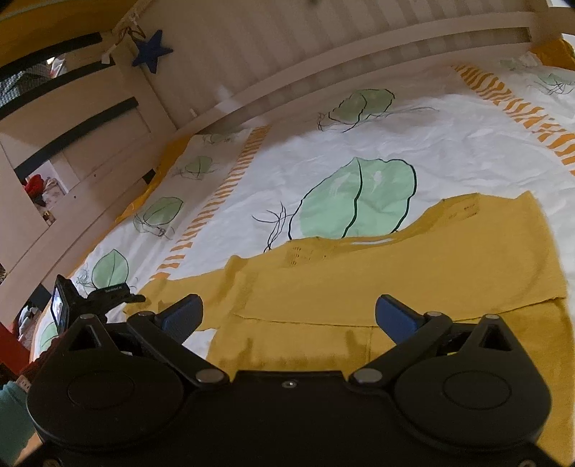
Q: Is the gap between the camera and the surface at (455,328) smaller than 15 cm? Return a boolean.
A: True
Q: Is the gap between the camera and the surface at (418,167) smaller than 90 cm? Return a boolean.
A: True
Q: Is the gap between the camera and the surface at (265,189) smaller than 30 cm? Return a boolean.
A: False
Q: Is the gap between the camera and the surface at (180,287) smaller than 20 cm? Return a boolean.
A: False
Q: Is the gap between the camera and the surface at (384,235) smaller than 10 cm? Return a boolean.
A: False
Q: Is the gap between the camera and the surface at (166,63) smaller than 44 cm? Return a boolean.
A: False
